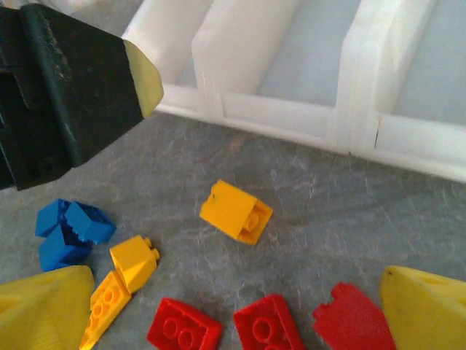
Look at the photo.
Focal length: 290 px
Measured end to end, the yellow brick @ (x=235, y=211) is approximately 5 centimeters.
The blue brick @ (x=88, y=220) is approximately 6 centimeters in width.
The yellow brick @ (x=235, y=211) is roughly 3 centimeters across.
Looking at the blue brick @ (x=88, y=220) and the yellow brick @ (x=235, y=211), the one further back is the blue brick.
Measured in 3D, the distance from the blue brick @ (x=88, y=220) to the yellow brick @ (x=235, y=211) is 17 centimeters.
